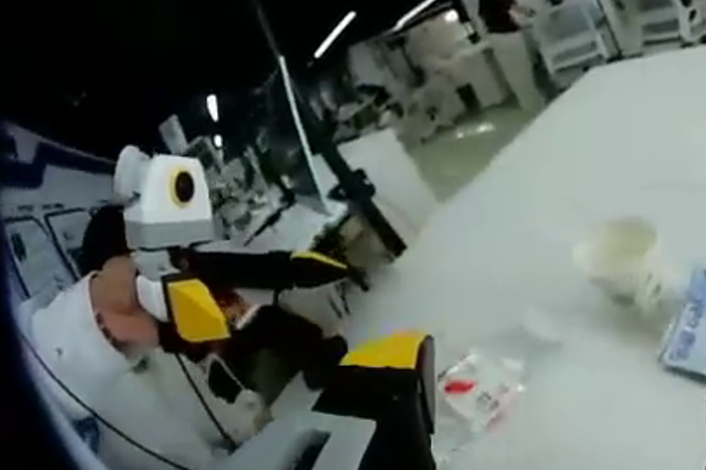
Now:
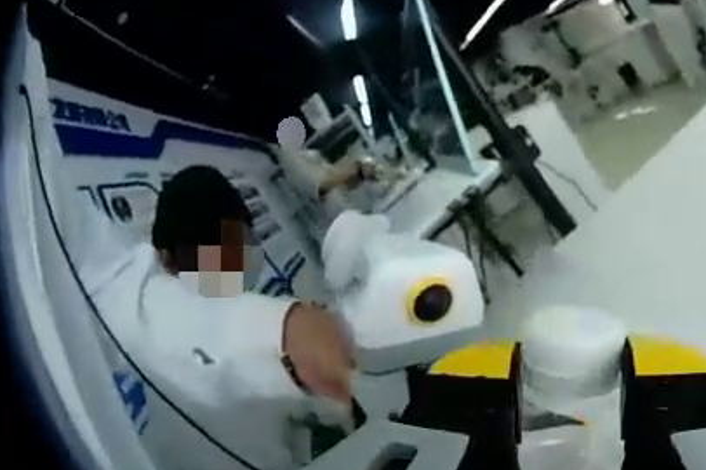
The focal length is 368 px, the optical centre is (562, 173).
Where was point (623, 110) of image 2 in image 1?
[460, 130]
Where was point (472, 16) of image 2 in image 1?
[321, 32]
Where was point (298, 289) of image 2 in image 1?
hidden
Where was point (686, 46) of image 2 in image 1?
[521, 70]
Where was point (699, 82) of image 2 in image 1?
[532, 103]
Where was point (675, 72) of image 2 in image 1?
[511, 94]
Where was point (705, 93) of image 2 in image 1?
[538, 113]
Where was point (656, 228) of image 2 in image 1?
[459, 247]
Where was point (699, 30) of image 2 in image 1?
[536, 54]
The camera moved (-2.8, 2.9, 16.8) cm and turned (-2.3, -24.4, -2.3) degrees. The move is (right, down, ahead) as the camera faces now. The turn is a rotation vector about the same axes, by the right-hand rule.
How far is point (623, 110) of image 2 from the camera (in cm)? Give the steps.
Match in image 1: (460, 130)
Lens distortion: small
Without the rotation = (460, 130) rotated by (2.3, 24.4, 2.3) degrees = (622, 115)
Shift in y = 115 - 110 = 5 px, too small to triangulate
Depth ≈ 405.1 cm
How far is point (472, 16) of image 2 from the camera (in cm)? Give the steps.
Match in image 1: (321, 32)
Lens distortion: too large to triangulate
Depth ≈ 491.4 cm
